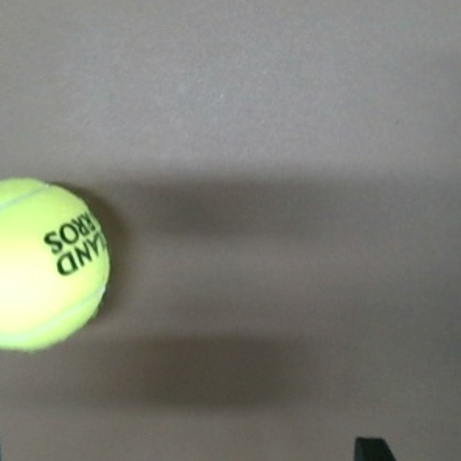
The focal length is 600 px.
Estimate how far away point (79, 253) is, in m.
0.214
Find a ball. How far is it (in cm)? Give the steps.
Location: (19, 264)
Endpoints: (20, 179), (20, 350)
Size in the image = 350 - 179 = 171 px
Real size ≈ 6.2 cm
Distance from the camera = focal length * real size / size in the image = 600 * 6.2 / 171 = 21.8 cm
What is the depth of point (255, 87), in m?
0.266
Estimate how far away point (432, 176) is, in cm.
27.2
